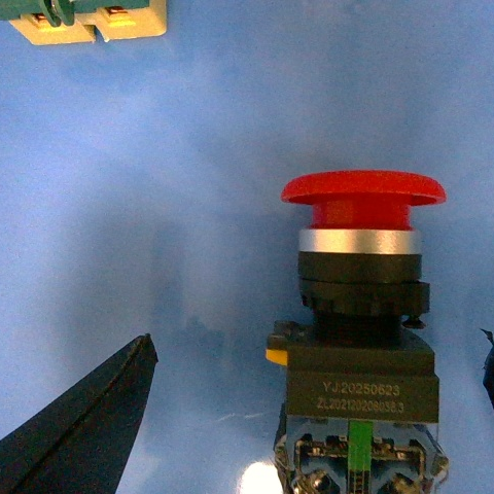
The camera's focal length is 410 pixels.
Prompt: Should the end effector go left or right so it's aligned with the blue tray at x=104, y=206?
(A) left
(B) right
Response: A

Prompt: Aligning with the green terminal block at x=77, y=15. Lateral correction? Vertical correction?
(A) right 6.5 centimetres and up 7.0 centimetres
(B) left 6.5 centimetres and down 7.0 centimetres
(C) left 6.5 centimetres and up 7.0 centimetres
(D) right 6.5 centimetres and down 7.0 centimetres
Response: C

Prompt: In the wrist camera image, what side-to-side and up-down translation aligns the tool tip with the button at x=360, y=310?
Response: Right 0.9 centimetres and up 1.6 centimetres

